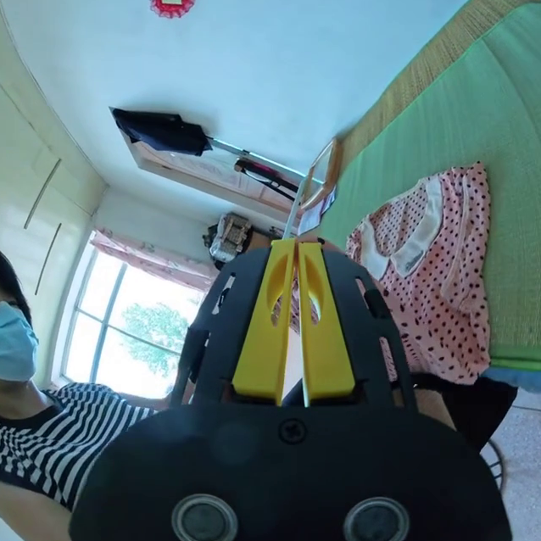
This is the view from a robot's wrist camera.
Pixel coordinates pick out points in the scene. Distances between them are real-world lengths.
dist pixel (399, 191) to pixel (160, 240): 4129 millimeters
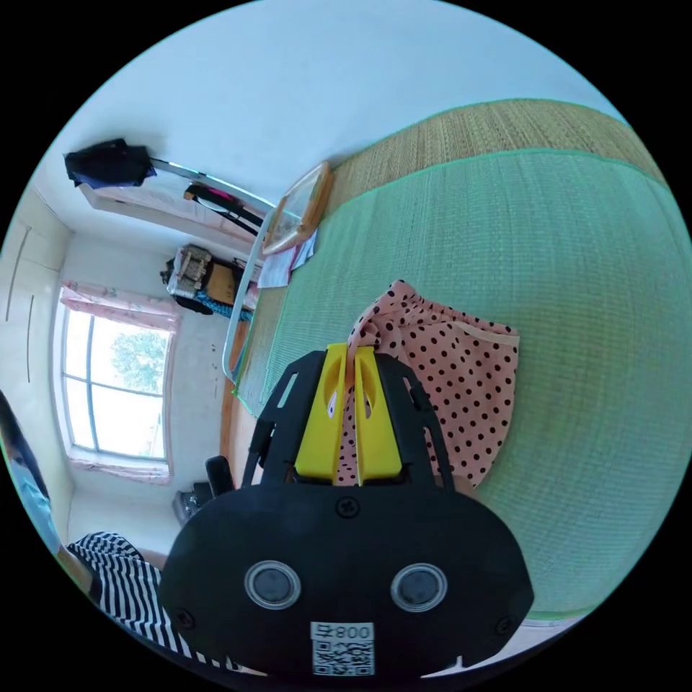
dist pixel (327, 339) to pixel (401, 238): 333 millimeters
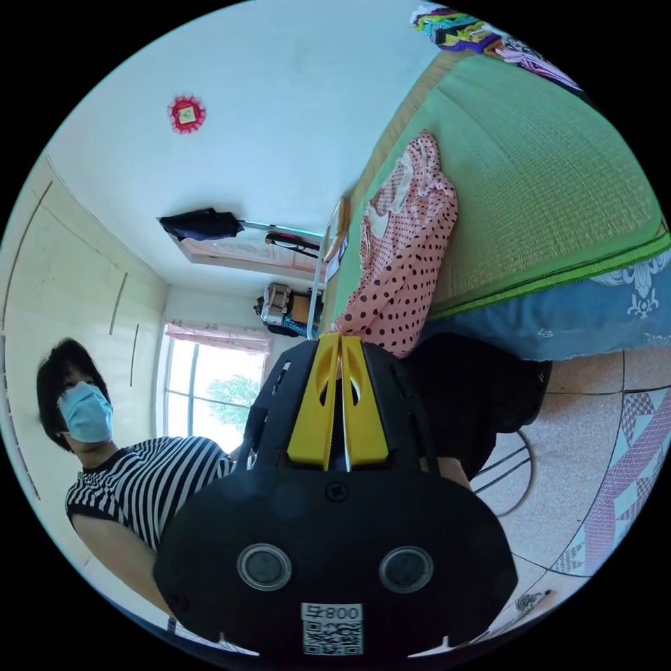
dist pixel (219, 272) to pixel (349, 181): 2806 millimeters
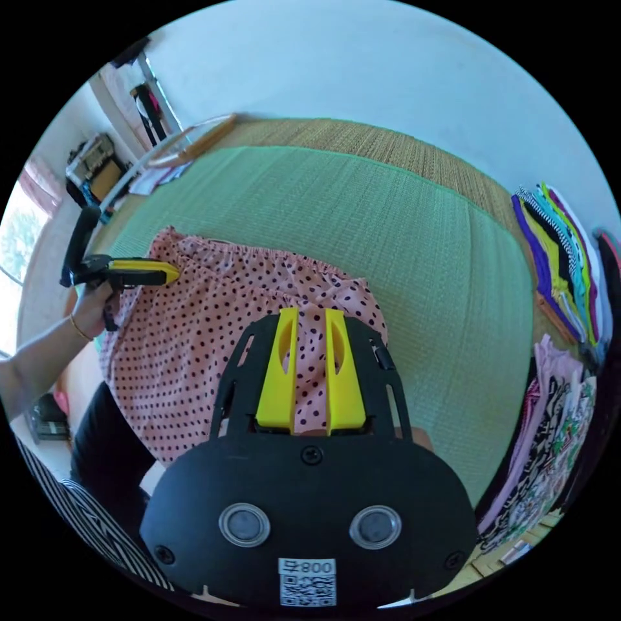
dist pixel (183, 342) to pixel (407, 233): 532 millimeters
